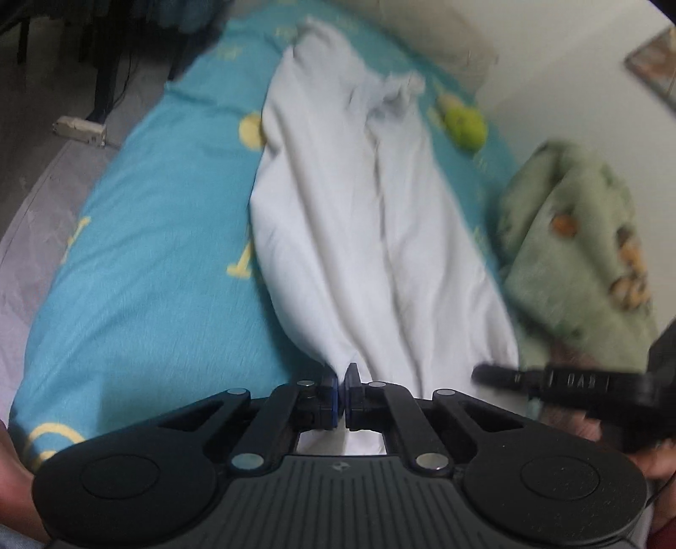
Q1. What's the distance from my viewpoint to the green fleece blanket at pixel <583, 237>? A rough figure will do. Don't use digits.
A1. forty centimetres

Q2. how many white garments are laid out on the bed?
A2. There is one white garment on the bed.

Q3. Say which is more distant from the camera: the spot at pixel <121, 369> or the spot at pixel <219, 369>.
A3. the spot at pixel <219, 369>

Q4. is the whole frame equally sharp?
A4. No, the gripper is fairly sharp but the far end of the bed and the background are blurry.

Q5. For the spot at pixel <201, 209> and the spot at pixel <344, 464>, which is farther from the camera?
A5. the spot at pixel <201, 209>

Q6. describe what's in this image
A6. A black gripper is holding the edge of a white garment laid out on a teal bed with yellow markings, with a bunched-up green blanket off to the right.

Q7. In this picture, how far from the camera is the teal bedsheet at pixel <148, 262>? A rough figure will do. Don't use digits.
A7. eighteen centimetres

